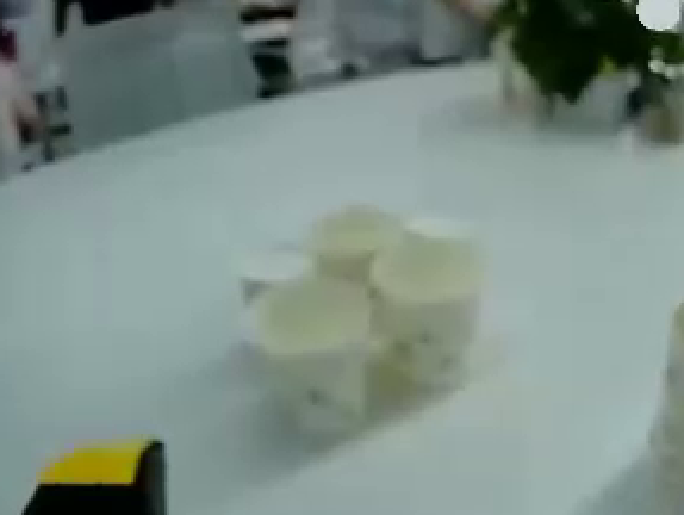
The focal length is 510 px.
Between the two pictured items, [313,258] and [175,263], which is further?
[175,263]

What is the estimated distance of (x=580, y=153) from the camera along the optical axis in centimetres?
68.7

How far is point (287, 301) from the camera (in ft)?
0.998

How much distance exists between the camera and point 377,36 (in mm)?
2687

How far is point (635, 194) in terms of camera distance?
0.556 meters

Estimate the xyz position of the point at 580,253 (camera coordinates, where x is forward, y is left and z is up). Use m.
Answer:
(0.456, -0.230, 0.002)

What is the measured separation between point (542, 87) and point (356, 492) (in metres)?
0.756

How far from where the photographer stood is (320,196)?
629 mm

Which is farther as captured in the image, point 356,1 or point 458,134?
point 356,1

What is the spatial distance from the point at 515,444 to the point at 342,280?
0.485 feet

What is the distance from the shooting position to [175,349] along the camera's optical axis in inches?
15.78

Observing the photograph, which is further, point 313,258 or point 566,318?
point 566,318

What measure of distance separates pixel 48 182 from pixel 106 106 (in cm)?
24.6

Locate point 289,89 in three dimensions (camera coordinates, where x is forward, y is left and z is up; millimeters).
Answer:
(2699, 308, 916)

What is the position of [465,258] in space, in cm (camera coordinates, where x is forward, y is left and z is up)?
(33.0, -8.2, -0.1)

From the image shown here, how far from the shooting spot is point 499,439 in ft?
0.950

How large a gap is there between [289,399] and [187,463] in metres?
0.086

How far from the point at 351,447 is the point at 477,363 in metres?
0.113

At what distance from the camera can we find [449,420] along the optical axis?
0.310 metres

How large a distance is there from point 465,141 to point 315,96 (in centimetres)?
48.2

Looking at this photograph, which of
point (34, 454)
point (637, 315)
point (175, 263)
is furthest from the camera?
point (175, 263)

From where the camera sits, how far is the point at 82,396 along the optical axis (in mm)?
356

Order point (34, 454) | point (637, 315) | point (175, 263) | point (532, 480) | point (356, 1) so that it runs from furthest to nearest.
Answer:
point (356, 1) > point (175, 263) > point (637, 315) > point (34, 454) > point (532, 480)
